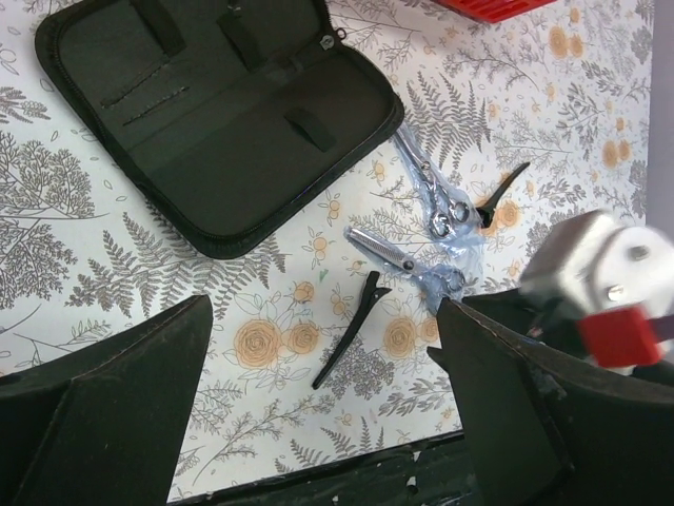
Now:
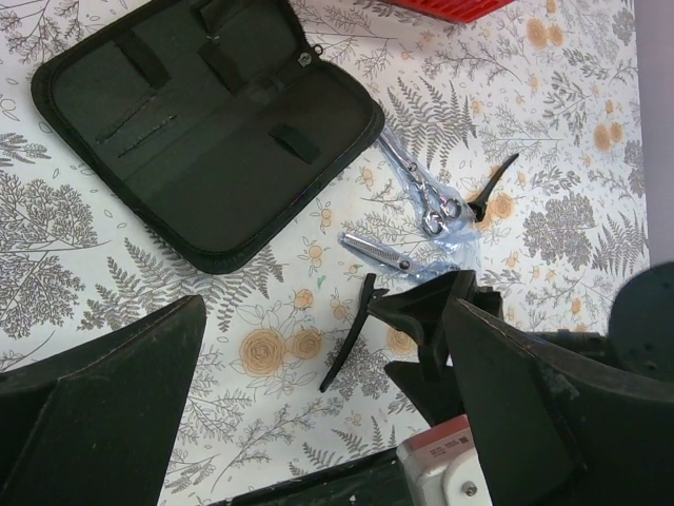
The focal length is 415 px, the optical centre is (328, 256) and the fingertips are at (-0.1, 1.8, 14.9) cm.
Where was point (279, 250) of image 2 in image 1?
[284, 239]
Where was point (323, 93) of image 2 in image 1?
[343, 79]
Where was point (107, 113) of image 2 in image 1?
[116, 76]
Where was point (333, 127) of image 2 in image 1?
[351, 116]
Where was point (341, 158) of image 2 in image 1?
[357, 150]
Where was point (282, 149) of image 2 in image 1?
[297, 134]
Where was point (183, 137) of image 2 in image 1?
[194, 111]
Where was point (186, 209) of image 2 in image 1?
[192, 187]
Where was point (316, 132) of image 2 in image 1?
[333, 119]
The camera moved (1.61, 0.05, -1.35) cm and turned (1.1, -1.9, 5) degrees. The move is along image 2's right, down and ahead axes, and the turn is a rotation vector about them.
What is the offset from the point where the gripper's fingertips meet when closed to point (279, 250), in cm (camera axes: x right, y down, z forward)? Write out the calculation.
In image 1: (284, 239)
Lens distortion: small
Without the rotation = (284, 239) rotated by (-1.1, 1.9, -5) degrees = (297, 250)
Disparity in x = 297 - 279 = 18 px
Pixels from centre = 297 - 328 = -31 px
Depth = (focal length · move right - pixels from centre · move ahead) / disparity = (415 · 1.61 - (-31) · (-1.35)) / 18 = (668.15 - 41.85) / 18 = 626.3 / 18 = 34.8 cm
Right of the camera = (x - centre x) · depth / focal length = (279 - 328) · 34.8 / 415 = -4.1 cm
Down from the camera = (y - centre y) · depth / focal length = (250 - 256) · 34.8 / 415 = -0.5 cm
Offset = (right, down, depth) - fingertips = (-4.1, -0.5, 34.8) - (-0.1, 1.8, 14.9) = (-4.0, -2.3, 19.9) cm
Between the fingers? no
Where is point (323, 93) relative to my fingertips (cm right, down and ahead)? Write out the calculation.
In image 1: (343, 79)
Lens distortion: small
Without the rotation = (343, 79) rotated by (-1.1, 1.9, -5) degrees = (342, 87)
Disparity in x = 342 - 323 = 19 px
Pixels from centre = 342 - 328 = 14 px
Depth = (focal length · move right - pixels from centre · move ahead) / disparity = (415 · 1.61 - 14 · (-1.35)) / 19 = (668.15 - (-18.9)) / 19 = 687.05 / 19 = 36.2 cm
Right of the camera = (x - centre x) · depth / focal length = (323 - 328) · 36.2 / 415 = -0.4 cm
Down from the camera = (y - centre y) · depth / focal length = (93 - 256) · 36.2 / 415 = -14.2 cm
Offset = (right, down, depth) - fingertips = (-0.4, -14.2, 36.2) - (-0.1, 1.8, 14.9) = (-0.3, -16.0, 21.3) cm
Between the fingers? no
